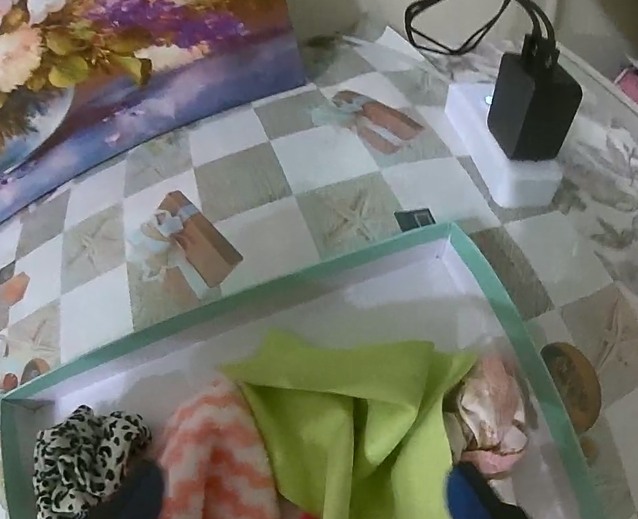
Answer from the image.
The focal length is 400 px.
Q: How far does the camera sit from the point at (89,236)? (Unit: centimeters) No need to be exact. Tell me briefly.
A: The estimated depth of the point at (89,236) from the camera is 28cm.
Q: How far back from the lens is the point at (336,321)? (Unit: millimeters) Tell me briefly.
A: The point at (336,321) lies at roughly 210mm from the camera.
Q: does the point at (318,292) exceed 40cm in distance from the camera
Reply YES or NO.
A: NO
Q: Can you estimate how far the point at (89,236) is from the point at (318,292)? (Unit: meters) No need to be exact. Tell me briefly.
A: The estimated distance from the point at (89,236) to the point at (318,292) is 0.20m.
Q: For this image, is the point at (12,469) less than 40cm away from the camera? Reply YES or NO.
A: YES
